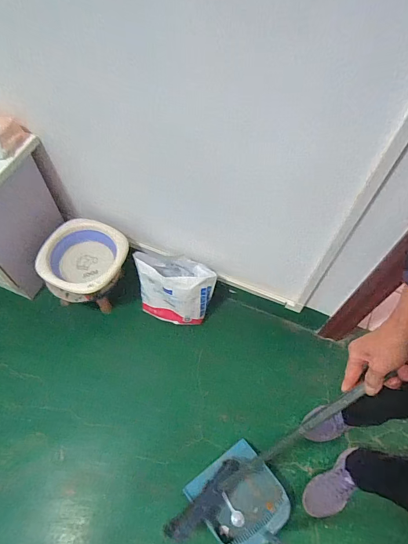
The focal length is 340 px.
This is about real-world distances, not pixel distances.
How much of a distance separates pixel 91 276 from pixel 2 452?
24.22 inches

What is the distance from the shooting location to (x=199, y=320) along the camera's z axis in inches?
48.44

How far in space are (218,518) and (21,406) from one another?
2.309 feet

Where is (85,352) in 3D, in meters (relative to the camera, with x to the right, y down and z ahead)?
(-0.415, 0.286, 1.152)

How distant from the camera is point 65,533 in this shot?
0.881 metres

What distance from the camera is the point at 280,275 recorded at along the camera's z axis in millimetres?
1045

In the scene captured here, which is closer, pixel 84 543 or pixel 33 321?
pixel 84 543

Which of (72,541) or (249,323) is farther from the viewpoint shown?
(249,323)

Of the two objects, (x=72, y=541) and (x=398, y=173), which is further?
(x=72, y=541)

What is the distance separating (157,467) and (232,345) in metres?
0.464

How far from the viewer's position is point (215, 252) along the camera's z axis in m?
1.077

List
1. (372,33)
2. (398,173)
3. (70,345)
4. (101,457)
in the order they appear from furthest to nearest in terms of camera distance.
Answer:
(70,345) → (101,457) → (398,173) → (372,33)

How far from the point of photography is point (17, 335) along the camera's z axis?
46.59 inches

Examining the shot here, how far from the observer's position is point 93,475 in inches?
38.27

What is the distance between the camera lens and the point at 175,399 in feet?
3.600

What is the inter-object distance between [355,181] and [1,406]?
120.5cm

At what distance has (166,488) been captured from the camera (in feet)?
3.152

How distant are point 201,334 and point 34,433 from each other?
632 millimetres

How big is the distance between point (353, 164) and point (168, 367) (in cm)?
80.6

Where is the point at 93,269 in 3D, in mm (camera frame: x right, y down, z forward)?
(-390, -2, 1187)

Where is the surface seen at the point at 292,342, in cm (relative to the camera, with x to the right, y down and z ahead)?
(31.3, 25.5, 121.1)

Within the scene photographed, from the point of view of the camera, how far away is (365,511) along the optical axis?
0.937 m

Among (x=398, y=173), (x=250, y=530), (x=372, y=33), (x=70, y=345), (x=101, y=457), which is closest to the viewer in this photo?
(x=372, y=33)
